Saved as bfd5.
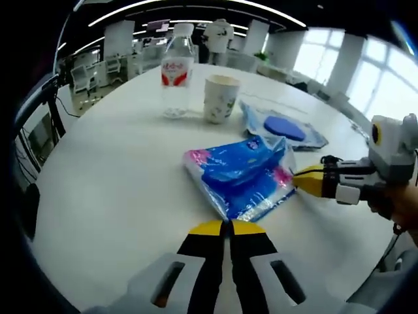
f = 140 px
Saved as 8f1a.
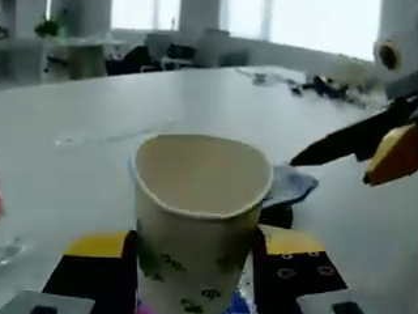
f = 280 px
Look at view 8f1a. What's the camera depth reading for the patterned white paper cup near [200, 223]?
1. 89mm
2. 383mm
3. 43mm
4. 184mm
1.

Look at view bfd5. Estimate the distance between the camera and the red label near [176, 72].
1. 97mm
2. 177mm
2.

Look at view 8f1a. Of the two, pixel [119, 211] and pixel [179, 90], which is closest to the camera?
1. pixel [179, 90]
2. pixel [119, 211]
2.

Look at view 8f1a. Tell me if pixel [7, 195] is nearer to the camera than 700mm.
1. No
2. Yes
2.

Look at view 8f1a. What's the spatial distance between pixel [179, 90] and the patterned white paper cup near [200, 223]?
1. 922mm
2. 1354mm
1.

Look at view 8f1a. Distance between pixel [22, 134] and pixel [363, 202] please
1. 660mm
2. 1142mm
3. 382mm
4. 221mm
1.

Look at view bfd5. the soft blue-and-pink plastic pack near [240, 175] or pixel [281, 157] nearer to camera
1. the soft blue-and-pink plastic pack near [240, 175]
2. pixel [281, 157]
1.

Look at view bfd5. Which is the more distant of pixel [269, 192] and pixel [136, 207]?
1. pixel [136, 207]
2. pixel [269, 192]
2.

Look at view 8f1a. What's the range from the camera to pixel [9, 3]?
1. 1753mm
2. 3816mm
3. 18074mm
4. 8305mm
2.

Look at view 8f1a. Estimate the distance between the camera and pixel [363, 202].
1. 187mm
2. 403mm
2.

